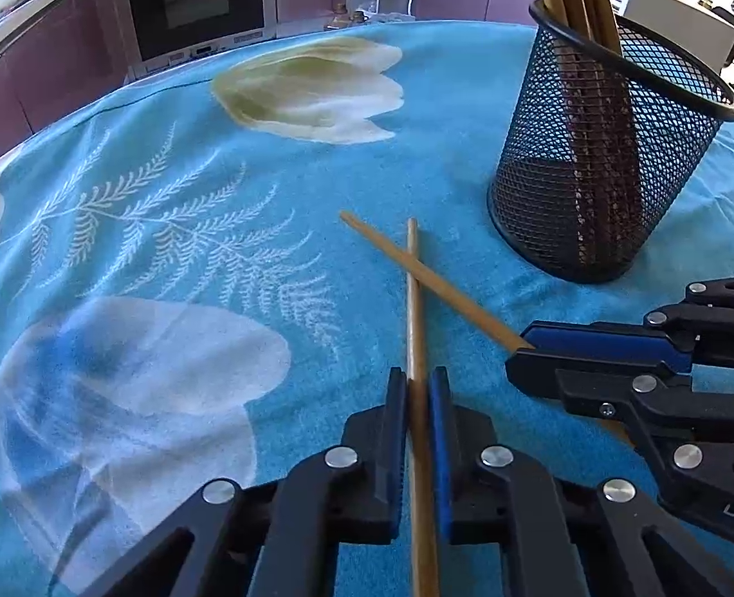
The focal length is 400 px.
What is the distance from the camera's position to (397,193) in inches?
7.11

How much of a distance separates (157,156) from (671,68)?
0.873ft

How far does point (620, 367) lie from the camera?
9.7 cm

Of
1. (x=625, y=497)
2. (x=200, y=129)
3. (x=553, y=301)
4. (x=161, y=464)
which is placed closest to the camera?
(x=625, y=497)

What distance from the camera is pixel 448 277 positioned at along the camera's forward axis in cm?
15.5

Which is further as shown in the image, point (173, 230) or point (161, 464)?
point (173, 230)

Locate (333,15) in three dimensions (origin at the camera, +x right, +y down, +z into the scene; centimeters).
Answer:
(-25.6, -168.6, 194.5)

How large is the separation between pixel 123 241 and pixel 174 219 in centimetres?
2.9

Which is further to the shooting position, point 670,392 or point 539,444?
point 539,444

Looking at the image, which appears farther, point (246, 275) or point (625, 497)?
point (246, 275)

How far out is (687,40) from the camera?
20.99 inches

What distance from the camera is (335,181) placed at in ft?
0.607

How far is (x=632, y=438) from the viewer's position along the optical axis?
84mm

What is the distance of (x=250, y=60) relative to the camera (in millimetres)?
231

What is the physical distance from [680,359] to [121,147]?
28.3 cm

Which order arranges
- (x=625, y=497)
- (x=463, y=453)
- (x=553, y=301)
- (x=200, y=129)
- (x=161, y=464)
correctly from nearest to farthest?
(x=625, y=497)
(x=463, y=453)
(x=161, y=464)
(x=553, y=301)
(x=200, y=129)

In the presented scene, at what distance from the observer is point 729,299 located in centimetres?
9.6

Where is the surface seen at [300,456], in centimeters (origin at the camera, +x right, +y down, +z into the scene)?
(-2.2, 5.0, 11.8)

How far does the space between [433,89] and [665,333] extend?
0.686ft

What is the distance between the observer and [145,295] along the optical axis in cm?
14.8

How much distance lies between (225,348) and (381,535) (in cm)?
9.0

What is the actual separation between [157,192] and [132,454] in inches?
5.08

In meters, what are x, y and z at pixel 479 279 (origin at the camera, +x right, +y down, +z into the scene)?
(0.045, -0.007, 0.155)
